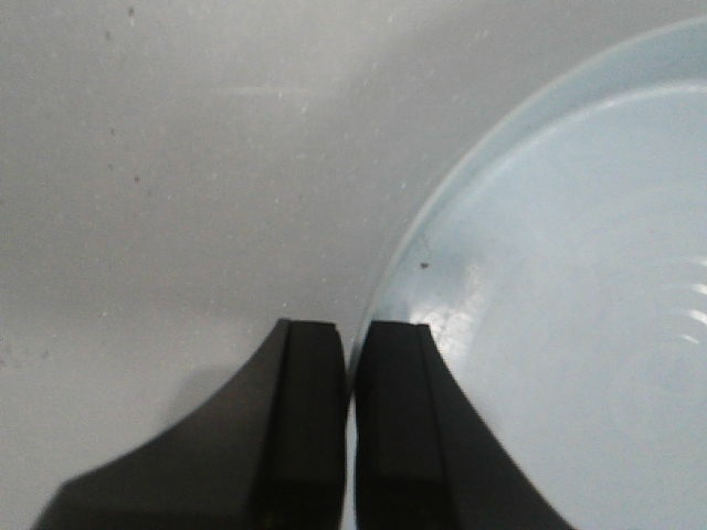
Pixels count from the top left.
Quick one: the spot at pixel (333, 389) or the spot at pixel (464, 29), which is farther out from the camera?
[1] the spot at pixel (464, 29)
[2] the spot at pixel (333, 389)
[1] the spot at pixel (464, 29)
Please give distance of the spot at pixel (628, 209) from the spot at pixel (464, 29).
[1] 30 mm
[2] 62 mm
[2] 62 mm
How far is the spot at pixel (419, 372) from where the picture was taken?
[1] 96 mm
[2] 53 mm
[1] 96 mm
What's the distance from my viewpoint to the spot at pixel (326, 213)?
[1] 263 mm
[2] 138 mm
[2] 138 mm
In this picture, how far from the camera is the spot at pixel (628, 41)?
[1] 83 mm
[2] 218 mm
[3] 134 mm
[3] 134 mm
Compute the norm of the vector from the spot at pixel (419, 372) to the spot at pixel (628, 41).
[1] 324 mm
[2] 179 mm
[3] 99 mm
[4] 586 mm
[3] 99 mm
